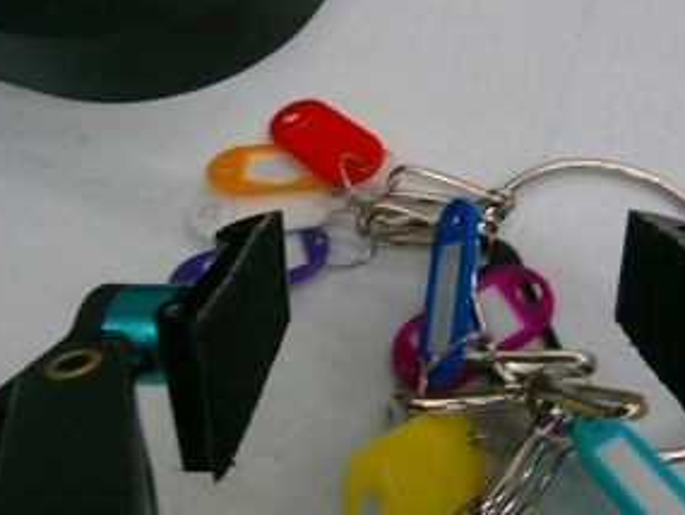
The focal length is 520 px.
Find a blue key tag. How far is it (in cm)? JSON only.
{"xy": [453, 246], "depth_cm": 13.4}
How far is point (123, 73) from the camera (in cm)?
16.7
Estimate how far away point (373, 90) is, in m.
0.183
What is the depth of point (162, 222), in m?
0.160
